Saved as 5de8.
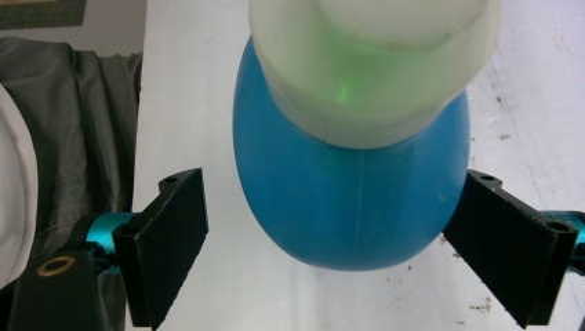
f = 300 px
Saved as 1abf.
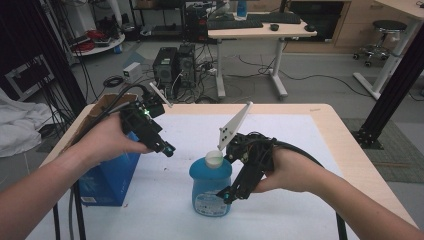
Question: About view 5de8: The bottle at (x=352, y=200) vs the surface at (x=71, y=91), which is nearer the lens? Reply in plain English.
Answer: That's the bottle at (x=352, y=200).

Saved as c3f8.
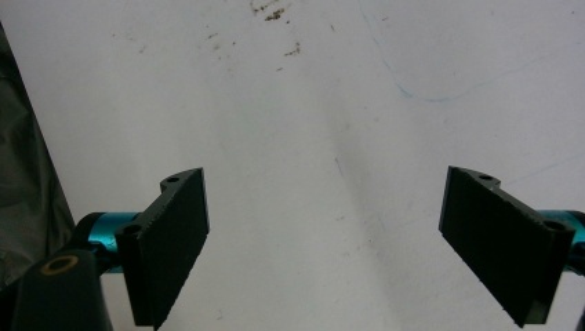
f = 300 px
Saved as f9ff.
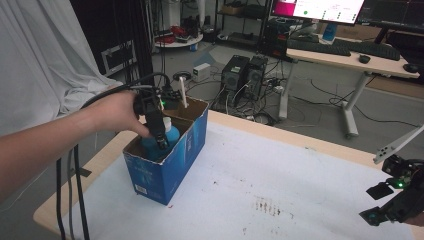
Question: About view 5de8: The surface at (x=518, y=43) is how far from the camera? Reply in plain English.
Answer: Close to 25.0 centimetres.

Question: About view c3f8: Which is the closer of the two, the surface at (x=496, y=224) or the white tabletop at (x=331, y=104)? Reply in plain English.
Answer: The surface at (x=496, y=224) is in front.

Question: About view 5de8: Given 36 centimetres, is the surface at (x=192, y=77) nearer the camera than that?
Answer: Yep.

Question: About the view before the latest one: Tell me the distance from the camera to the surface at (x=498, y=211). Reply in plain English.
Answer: Roughly 7.7 centimetres from the viewpoint.

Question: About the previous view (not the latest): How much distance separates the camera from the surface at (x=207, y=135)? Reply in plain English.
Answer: It's roughly 24.9 centimetres from the lens.

